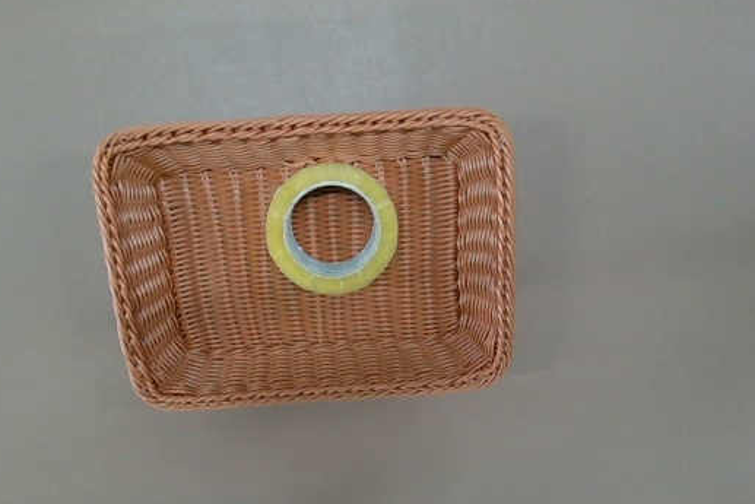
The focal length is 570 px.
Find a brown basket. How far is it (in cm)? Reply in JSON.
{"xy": [218, 330], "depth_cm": 55.2}
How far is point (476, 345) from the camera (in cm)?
53.5
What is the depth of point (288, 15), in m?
0.487
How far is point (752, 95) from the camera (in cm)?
51.8
